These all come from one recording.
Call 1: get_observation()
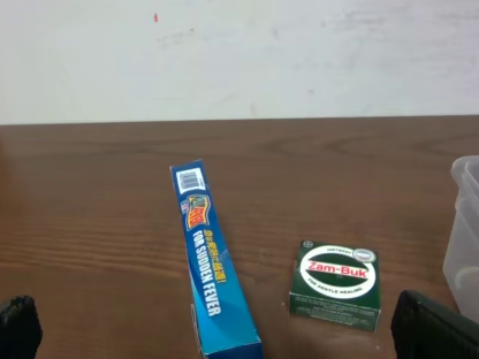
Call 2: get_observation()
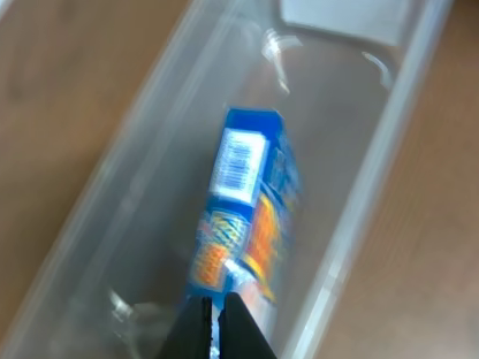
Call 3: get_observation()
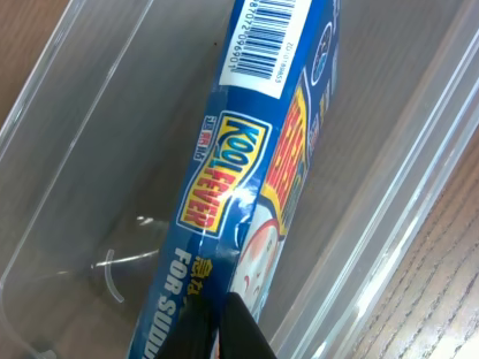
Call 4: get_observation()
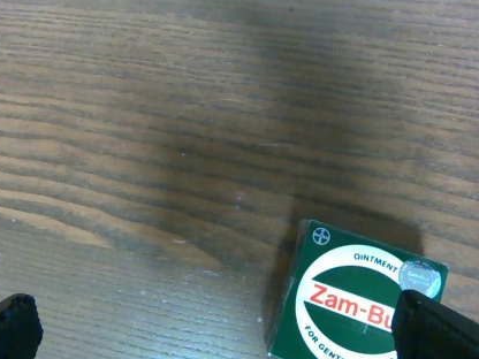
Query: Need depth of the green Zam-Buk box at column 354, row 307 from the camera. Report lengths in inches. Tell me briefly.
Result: Approximately 6.5 in.
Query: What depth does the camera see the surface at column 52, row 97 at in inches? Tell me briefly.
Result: Estimated at 8.4 in.
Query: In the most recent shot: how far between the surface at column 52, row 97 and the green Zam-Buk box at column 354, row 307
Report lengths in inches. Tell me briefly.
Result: Straight line: 7.8 in.
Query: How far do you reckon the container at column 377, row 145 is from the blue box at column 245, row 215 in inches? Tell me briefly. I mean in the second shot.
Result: Just about 6.1 in.
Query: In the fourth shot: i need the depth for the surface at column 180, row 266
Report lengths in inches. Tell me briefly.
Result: Around 7.6 in.
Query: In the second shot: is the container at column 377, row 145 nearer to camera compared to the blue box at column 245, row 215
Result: Nope.
